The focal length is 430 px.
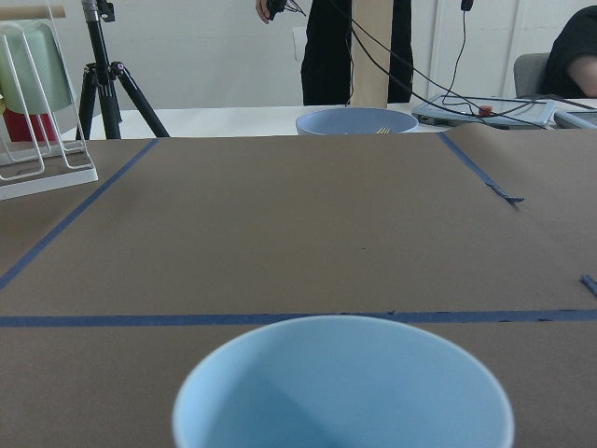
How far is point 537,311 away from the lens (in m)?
0.265

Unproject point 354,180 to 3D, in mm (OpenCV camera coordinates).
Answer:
(59, -49, 459)

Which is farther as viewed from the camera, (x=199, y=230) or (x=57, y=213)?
(x=57, y=213)

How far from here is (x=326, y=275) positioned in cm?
30.5

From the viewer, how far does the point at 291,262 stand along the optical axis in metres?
0.322

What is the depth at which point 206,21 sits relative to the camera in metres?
2.261

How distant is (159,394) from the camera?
0.715 ft

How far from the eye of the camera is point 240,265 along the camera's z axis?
1.049 feet

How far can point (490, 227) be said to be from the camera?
0.362 m

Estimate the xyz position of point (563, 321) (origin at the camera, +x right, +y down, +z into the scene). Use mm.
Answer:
(157, 56, 256)

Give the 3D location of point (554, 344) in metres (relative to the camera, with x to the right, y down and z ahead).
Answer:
(0.142, 0.066, 0.240)

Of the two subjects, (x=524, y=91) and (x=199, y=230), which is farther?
(x=524, y=91)

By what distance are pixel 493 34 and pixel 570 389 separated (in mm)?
2514

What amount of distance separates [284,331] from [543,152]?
1.561 ft

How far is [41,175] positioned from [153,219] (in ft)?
0.606

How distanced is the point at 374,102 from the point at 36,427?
1.099m

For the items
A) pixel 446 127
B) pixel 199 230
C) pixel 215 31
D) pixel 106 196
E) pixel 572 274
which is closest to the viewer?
pixel 572 274

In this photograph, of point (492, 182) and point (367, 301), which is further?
point (492, 182)

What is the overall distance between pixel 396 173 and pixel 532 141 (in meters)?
0.221

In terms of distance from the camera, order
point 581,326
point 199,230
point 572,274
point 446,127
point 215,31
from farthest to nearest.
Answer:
1. point 215,31
2. point 446,127
3. point 199,230
4. point 572,274
5. point 581,326

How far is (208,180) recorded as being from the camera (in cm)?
47.1

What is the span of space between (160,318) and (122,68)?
0.624 m

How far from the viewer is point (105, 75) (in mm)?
721
